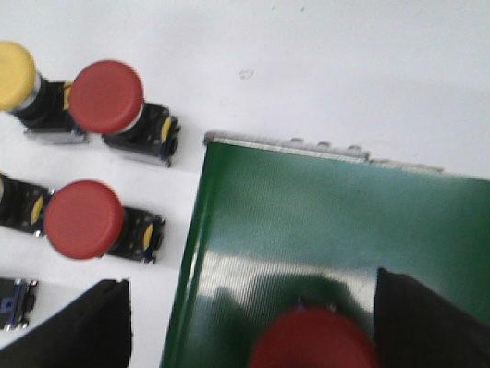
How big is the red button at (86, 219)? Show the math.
Real size: about 3.8 cm
Opposite edges: (44, 219), (123, 219)
Size in pixels = 123 - 44 = 79 px
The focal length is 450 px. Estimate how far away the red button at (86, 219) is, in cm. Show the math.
Distance from the camera = focal length * real size / size in pixels = 450 * 3.8 / 79 = 21.6 cm
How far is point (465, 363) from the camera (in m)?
0.081
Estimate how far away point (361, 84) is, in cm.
29.0
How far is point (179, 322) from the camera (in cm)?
20.6
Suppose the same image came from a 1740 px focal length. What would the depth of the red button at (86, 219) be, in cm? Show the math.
Distance from the camera = focal length * real size / size in pixels = 1740 * 3.8 / 79 = 83.7 cm
